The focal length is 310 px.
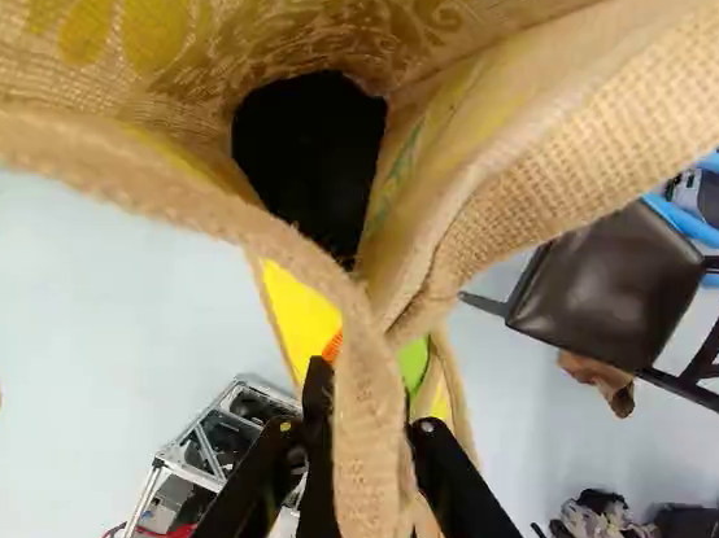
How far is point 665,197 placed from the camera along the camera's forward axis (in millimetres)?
1154

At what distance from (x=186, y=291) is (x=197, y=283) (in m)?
0.055

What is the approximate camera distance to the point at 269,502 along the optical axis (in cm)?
10.6

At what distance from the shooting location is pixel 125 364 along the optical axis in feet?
3.861

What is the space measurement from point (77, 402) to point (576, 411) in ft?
6.705

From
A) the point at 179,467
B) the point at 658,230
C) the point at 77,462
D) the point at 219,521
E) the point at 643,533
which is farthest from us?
the point at 77,462

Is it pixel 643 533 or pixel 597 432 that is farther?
pixel 597 432

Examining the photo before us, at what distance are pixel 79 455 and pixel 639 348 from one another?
6.581ft

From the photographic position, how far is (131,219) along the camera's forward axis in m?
1.165

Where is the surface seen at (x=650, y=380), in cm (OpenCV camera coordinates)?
(75.1, 28.8, 77.2)

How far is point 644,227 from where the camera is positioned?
77.1 centimetres

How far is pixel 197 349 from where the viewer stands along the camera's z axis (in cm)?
118.6

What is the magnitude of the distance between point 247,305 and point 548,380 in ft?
4.087

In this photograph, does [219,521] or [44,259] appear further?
[44,259]

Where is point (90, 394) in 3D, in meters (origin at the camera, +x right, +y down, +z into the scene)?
(-1.083, 0.505, 1.175)

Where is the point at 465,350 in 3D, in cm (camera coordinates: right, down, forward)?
(41.9, 32.8, 121.5)

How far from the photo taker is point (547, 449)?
4.077 ft

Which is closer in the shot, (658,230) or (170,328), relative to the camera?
(658,230)

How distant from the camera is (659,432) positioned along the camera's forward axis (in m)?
1.261

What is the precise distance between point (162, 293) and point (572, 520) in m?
1.896

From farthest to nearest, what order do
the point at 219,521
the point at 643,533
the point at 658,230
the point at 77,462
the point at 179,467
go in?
1. the point at 77,462
2. the point at 643,533
3. the point at 658,230
4. the point at 179,467
5. the point at 219,521

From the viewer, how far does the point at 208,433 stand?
2.597ft

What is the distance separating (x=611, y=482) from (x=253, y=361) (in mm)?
1620
